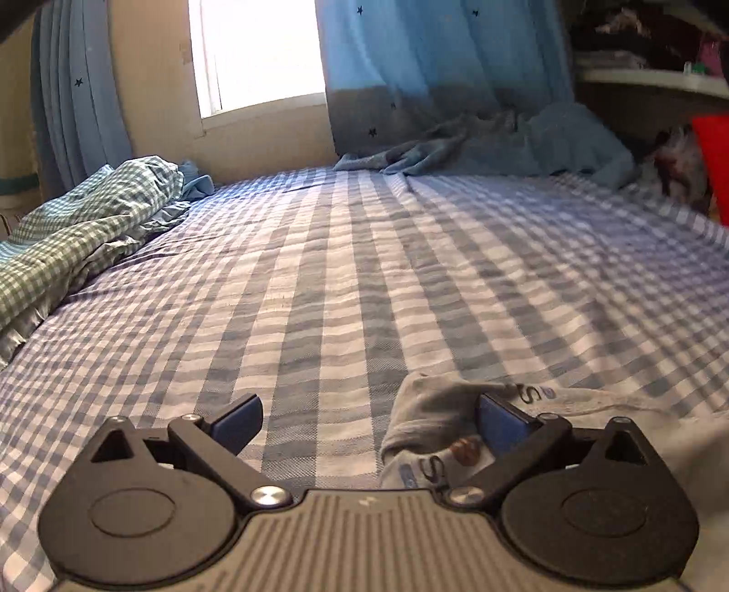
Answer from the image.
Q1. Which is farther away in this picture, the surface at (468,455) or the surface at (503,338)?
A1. It's the surface at (503,338).

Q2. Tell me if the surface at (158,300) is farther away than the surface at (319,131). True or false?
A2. False

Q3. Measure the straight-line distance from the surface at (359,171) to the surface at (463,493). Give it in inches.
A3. Estimated: 39.3 inches.

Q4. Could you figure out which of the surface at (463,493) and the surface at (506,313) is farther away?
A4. I'd go with the surface at (506,313).

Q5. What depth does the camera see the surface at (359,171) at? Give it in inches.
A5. Its depth is about 37.2 inches.

